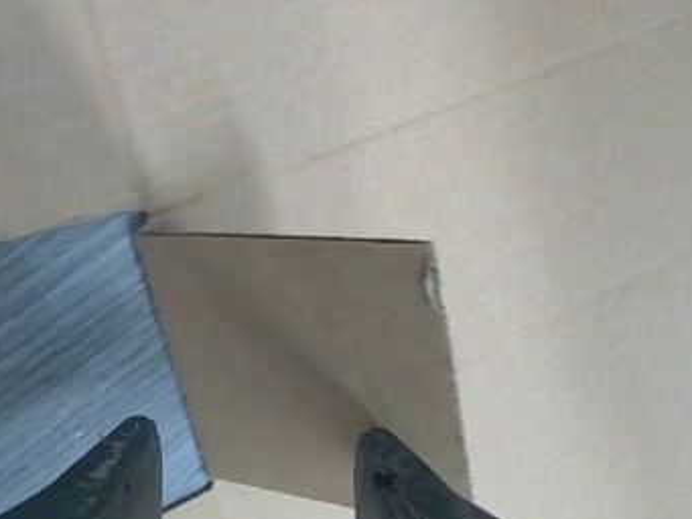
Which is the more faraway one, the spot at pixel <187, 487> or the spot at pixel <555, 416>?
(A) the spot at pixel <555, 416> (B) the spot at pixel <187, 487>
(A) the spot at pixel <555, 416>
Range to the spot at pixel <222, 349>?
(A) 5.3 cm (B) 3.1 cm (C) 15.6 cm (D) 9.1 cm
(C) 15.6 cm
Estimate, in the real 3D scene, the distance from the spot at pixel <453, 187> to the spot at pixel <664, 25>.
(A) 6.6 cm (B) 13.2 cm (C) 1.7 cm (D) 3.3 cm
(A) 6.6 cm
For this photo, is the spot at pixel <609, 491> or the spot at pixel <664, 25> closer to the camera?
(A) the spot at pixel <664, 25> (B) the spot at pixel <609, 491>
(A) the spot at pixel <664, 25>
